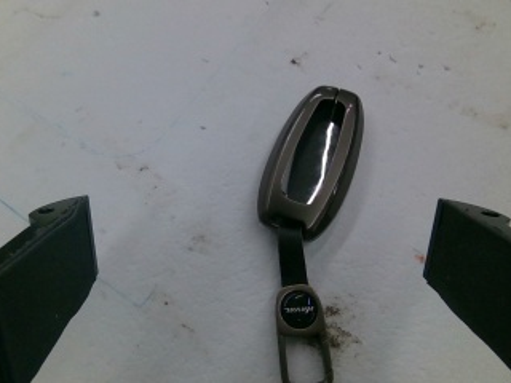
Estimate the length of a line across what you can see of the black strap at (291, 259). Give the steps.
Physical size ≈ 2.5 cm
Edges: (288, 227), (294, 283)
Size in pixels = sqrt((294 - 288)^2 + (283 - 227)^2) = 56 px
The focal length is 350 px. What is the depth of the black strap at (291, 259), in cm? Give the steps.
Distance = focal length * physical size / size in pixels = 350 * 2.5 / 56 = 15.6 cm
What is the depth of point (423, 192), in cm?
17.6
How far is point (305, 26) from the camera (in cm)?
23.4
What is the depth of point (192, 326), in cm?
16.1
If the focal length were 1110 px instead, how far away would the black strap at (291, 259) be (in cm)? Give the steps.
Distance = focal length * physical size / size in pixels = 1110 * 2.5 / 56 = 49.6 cm
